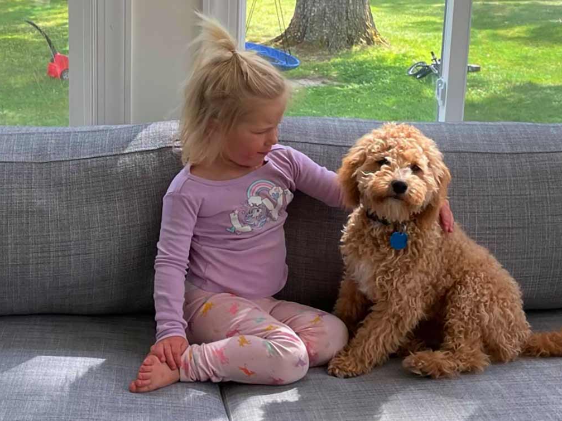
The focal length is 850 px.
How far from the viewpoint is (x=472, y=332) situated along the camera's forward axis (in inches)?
71.2

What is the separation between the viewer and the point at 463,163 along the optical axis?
2053 mm

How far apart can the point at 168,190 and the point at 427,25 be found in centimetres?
103

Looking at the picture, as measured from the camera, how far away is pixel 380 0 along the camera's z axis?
2459 millimetres

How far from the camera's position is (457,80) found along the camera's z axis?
251cm

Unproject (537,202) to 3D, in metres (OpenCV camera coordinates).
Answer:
(0.62, -0.02, 2.06)

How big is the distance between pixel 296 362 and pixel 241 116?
1.77ft

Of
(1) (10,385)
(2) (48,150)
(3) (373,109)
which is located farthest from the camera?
(3) (373,109)

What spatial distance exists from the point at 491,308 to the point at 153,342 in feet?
2.45

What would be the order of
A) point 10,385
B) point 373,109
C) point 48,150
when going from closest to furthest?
point 10,385
point 48,150
point 373,109

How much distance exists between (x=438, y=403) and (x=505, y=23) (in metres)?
1.31

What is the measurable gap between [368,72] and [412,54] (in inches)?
5.7

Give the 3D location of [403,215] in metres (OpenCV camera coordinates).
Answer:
(0.25, 0.01, 1.71)

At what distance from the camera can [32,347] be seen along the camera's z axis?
1795mm

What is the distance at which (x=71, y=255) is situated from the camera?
6.30 ft

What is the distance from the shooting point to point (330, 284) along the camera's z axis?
2.04 meters

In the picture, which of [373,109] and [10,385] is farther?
[373,109]

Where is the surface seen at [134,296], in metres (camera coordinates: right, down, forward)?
(-0.34, 0.20, 1.99)

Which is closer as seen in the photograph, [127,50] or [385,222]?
[385,222]

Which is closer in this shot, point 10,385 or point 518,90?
point 10,385

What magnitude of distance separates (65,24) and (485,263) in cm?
133

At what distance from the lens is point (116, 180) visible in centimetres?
195

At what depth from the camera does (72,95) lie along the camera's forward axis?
2.41 meters
